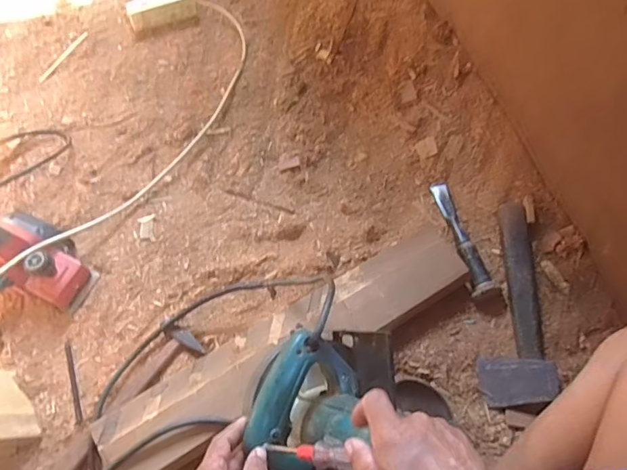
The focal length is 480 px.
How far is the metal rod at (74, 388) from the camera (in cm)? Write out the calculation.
Edges: (67, 341), (80, 425)
Physical size parallel to the image plane ≈ 13.3 cm
Apparent size = sqrt((80 - 67)^2 + (425 - 341)^2) = 85 px
Depth = focal length * physical size / apparent size = 480 * 13.3 / 85 = 75.1 cm
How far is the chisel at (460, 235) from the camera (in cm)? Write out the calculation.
Edges: (431, 184), (486, 294)
Physical size parallel to the image plane ≈ 21.6 cm
Apparent size = sqrt((486 - 431)^2 + (294 - 184)^2) = 123 px
Depth = focal length * physical size / apparent size = 480 * 21.6 / 123 = 84.3 cm
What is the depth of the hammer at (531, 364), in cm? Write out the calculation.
Edges: (501, 204), (542, 407)
Physical size parallel to the image plane ≈ 33.4 cm
Apparent size = sqrt((542 - 501)^2 + (407 - 204)^2) = 207 px
Depth = focal length * physical size / apparent size = 480 * 33.4 / 207 = 77.4 cm
